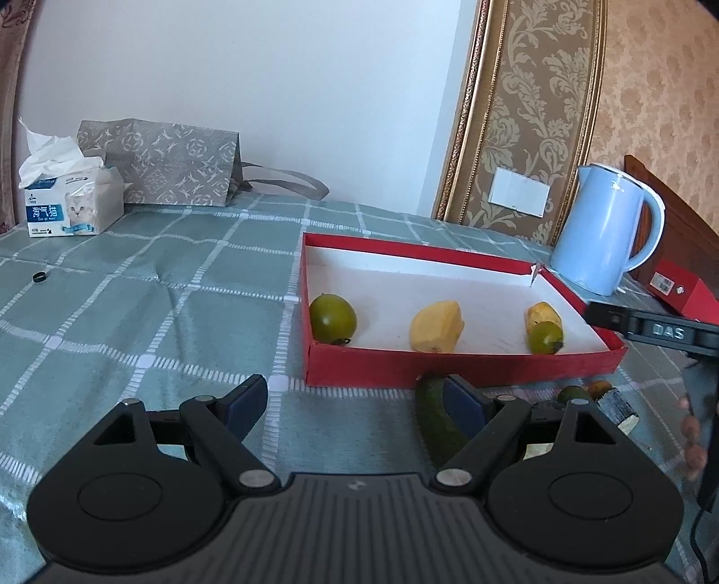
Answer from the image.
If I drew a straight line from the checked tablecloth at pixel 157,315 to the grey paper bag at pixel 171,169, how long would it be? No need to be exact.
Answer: 12 in
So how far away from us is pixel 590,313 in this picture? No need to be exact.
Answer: 9 in, roughly.
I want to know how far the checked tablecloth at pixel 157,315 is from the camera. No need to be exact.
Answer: It's about 9 in away.
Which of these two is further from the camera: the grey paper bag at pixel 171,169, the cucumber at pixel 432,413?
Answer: I think the grey paper bag.
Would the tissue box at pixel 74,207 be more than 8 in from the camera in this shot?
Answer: Yes.
